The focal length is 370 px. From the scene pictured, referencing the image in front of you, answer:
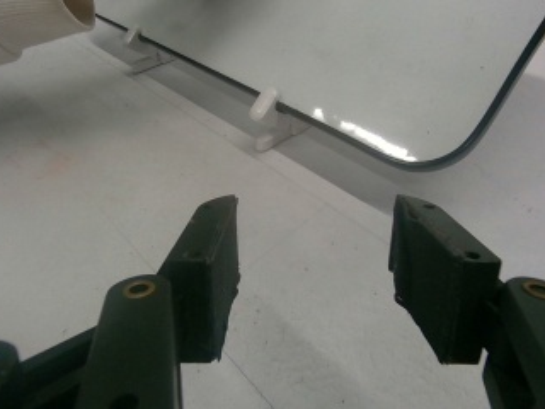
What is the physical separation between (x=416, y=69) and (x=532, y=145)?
0.108 m

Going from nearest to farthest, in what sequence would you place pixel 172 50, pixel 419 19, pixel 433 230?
pixel 433 230
pixel 419 19
pixel 172 50

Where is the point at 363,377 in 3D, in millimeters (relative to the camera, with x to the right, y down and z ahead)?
(36, 68, 143)

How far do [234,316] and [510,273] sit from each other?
129mm

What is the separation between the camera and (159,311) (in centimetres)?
6.3

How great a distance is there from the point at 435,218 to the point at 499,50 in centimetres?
12.9

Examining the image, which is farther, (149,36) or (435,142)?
(149,36)

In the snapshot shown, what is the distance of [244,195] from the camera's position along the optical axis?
0.713 feet

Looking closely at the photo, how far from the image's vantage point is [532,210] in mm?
194

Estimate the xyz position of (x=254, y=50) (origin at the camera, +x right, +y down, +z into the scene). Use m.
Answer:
(-0.012, -0.102, 0.244)

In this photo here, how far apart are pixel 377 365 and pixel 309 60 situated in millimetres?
169

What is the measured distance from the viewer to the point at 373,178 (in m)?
0.220

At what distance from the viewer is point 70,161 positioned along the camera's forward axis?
25.1 cm

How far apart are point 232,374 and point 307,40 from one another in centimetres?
18.7

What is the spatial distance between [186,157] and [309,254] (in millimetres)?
111

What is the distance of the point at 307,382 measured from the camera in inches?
5.65

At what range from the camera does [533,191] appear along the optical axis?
0.668 feet

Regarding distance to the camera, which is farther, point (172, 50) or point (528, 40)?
point (172, 50)

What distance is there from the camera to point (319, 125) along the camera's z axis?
211 millimetres

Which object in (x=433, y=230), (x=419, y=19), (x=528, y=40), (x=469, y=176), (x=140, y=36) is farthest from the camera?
(x=140, y=36)

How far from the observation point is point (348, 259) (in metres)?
0.181

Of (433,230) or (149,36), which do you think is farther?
(149,36)

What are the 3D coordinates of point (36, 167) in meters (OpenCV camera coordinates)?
(-0.156, -0.024, 0.248)
